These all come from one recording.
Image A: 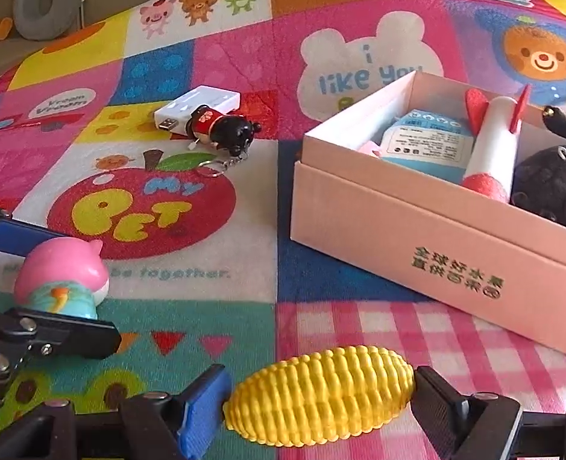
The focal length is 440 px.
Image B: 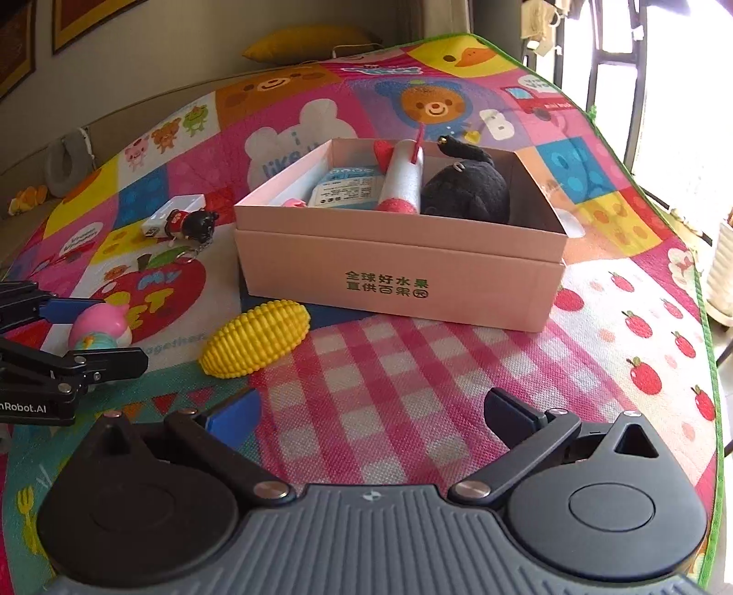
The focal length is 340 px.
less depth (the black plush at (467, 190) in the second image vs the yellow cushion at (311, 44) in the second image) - the black plush
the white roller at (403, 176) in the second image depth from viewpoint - 9.4 inches
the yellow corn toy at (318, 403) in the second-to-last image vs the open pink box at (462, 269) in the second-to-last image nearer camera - the yellow corn toy
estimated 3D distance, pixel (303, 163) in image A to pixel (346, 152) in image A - 1.0 inches
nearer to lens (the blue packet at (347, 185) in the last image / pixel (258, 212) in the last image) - pixel (258, 212) in the last image
